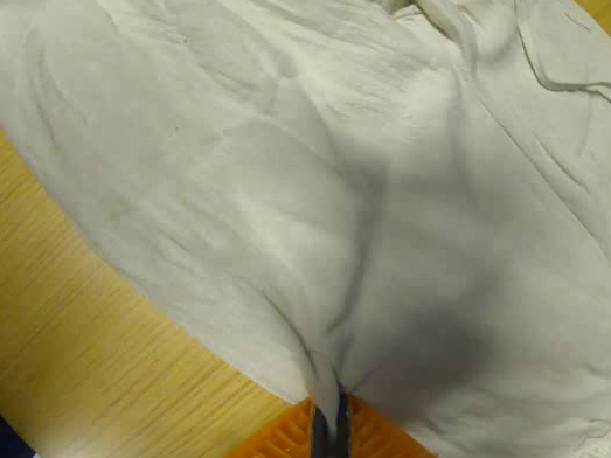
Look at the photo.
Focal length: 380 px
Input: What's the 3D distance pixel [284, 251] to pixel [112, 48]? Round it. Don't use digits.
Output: fifteen centimetres
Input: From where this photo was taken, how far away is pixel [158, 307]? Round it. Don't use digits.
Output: fourteen centimetres
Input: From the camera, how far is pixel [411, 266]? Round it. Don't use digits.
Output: fourteen centimetres
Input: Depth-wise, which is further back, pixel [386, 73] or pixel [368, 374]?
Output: pixel [386, 73]
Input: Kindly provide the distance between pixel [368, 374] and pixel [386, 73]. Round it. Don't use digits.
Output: fourteen centimetres
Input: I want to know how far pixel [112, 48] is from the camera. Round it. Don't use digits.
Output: sixteen centimetres
